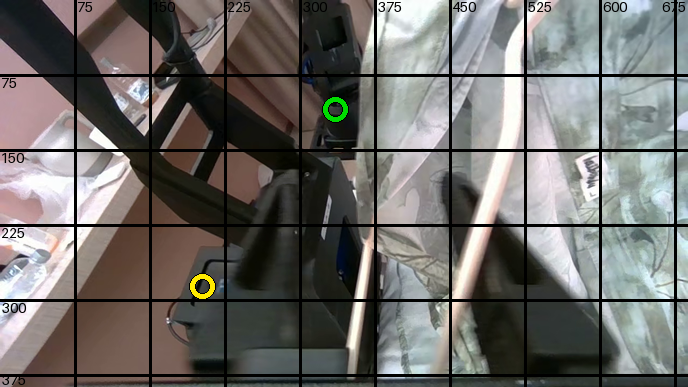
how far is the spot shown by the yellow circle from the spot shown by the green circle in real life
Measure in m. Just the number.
0.353
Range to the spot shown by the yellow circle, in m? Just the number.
0.530
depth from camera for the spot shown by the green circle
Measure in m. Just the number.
0.585
